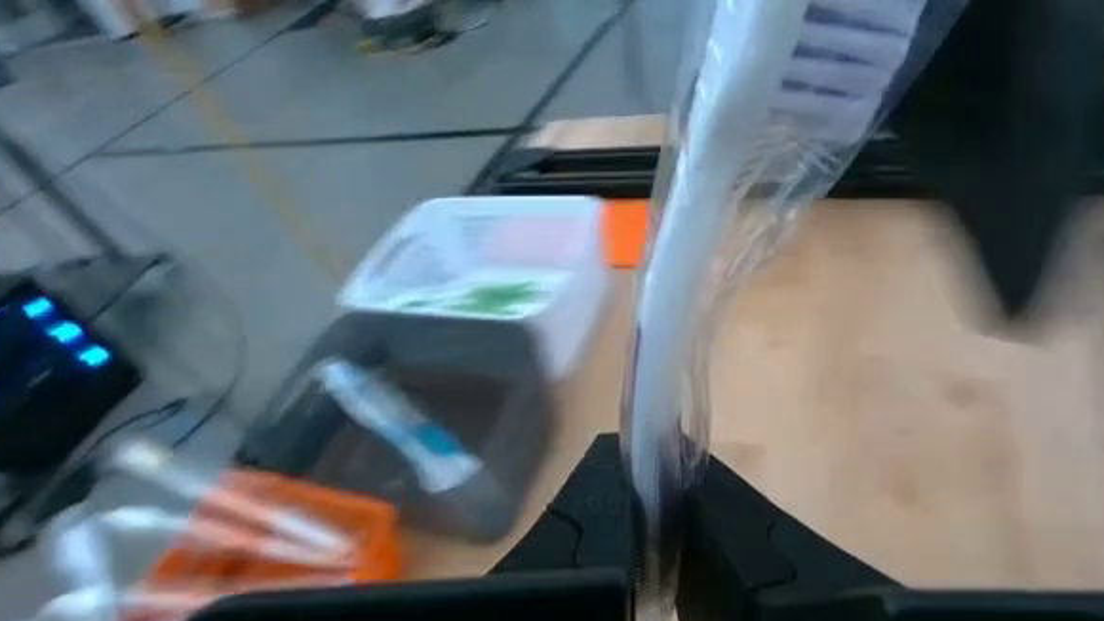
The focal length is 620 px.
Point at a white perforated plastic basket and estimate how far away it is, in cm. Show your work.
Location: (484, 258)
Edge pixels: (395, 228), (604, 298)
Apparent size = √((604 − 395)² + (298 − 228)²) = 220 px
Physical size ≈ 20.7 cm
Distance from the camera = focal length × physical size / apparent size = 620 × 20.7 / 220 = 58.3 cm
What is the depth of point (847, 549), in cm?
35.3
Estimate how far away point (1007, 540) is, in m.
0.33
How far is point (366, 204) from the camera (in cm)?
273.3
